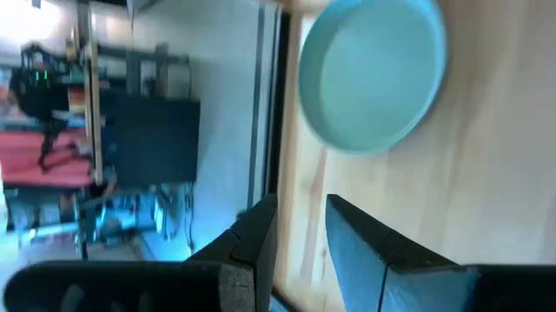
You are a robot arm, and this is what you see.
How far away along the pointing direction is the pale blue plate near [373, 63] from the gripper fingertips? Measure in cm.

The axial distance from the jaws to the pale blue plate near [373, 63] is 23.6 cm.

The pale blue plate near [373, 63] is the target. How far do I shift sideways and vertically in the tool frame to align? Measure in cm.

To center the pale blue plate near [373, 63] on the tool axis, the gripper moves 9.5 cm right and 4.8 cm up.

